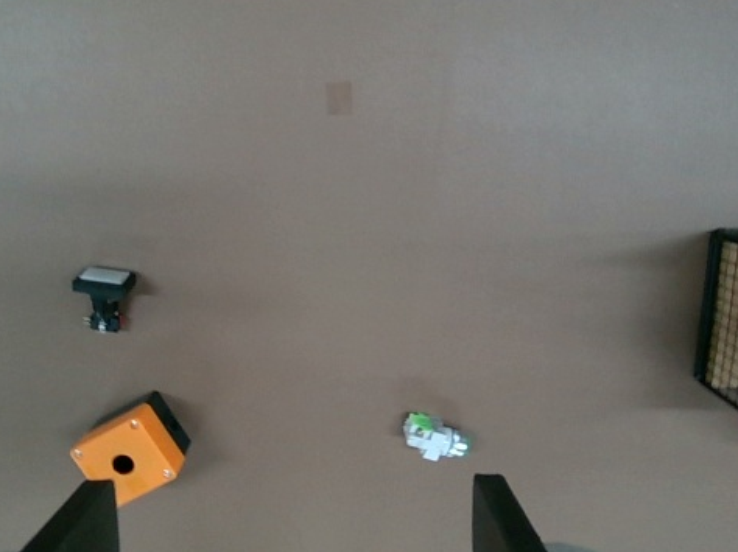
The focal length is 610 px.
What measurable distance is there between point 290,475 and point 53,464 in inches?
9.98

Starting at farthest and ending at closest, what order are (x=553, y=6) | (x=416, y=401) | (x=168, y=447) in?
(x=416, y=401), (x=168, y=447), (x=553, y=6)

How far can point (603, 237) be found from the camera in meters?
0.595

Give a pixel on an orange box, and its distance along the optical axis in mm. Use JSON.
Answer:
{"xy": [128, 451], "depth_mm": 559}

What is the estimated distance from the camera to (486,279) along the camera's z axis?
0.600 m

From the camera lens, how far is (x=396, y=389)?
2.047 feet

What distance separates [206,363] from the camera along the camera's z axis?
0.608m

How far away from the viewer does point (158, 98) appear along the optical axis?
21.33 inches

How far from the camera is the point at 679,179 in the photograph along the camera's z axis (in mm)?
585

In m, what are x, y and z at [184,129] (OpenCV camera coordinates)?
(-0.172, -0.136, 0.550)

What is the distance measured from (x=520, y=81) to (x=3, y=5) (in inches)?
18.57

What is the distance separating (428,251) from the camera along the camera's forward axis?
1.936 ft

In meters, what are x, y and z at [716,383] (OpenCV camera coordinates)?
(0.343, 0.106, 0.614)

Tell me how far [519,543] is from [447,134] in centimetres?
48.2

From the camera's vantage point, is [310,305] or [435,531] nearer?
[310,305]

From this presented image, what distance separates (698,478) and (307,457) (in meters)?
0.419

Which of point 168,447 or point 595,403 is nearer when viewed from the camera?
point 168,447

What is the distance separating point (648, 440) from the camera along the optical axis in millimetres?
651
